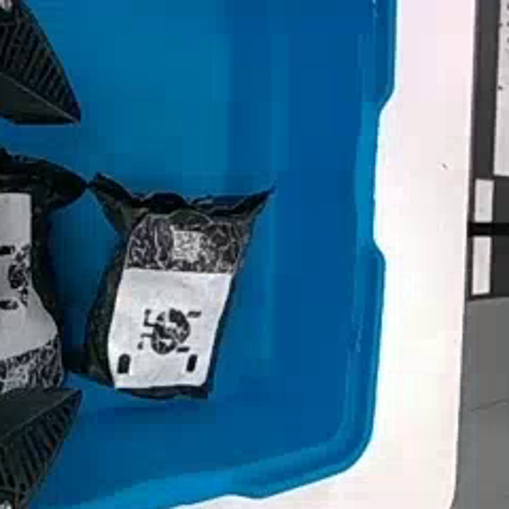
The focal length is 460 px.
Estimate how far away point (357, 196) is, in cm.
25.3
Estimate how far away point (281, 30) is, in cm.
28.6
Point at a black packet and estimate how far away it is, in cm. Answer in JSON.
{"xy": [164, 291], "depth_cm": 21.5}
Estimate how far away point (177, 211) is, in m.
0.208
